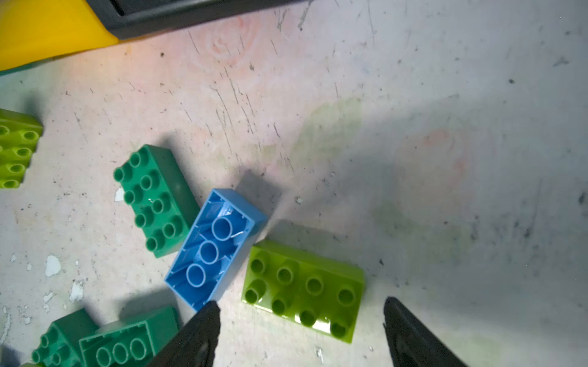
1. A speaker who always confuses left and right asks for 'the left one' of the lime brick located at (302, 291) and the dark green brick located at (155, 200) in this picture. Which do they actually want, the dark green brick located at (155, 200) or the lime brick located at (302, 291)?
the lime brick
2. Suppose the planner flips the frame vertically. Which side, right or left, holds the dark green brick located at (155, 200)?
left
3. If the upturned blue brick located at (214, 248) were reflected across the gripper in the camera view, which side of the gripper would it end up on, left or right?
right
